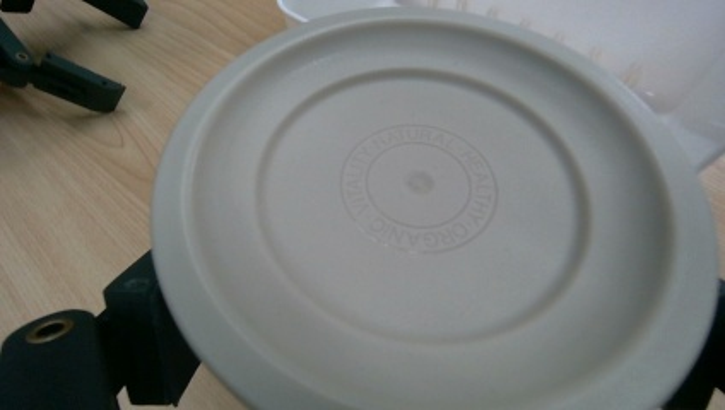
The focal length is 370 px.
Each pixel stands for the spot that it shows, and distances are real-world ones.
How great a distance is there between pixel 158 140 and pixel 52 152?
6.1 centimetres

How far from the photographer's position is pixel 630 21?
218 millimetres

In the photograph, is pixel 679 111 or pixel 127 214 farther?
pixel 679 111

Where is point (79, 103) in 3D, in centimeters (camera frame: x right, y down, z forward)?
(-17.0, -6.1, 22.2)

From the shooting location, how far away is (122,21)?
0.28 meters

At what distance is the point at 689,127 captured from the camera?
22.1cm

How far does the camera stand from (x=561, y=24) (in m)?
0.24

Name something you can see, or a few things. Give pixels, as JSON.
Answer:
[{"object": "round lid", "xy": [436, 212]}]

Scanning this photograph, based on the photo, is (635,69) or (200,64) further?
(200,64)

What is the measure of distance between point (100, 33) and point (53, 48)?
33 mm

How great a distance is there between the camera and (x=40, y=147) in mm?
222

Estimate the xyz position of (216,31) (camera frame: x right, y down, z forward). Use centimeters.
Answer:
(-11.3, -13.4, 28.7)

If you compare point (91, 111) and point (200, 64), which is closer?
point (91, 111)

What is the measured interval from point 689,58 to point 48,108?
0.39m

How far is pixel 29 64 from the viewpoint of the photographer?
0.20m

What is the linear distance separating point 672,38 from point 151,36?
0.35 m

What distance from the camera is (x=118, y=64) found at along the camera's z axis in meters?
0.27

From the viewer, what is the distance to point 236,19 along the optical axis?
297mm
